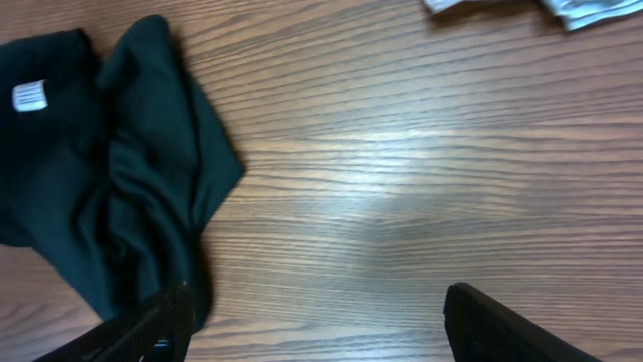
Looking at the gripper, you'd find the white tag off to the left in this shot.
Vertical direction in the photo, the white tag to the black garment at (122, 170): down.
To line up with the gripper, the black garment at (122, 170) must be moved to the right in this image.
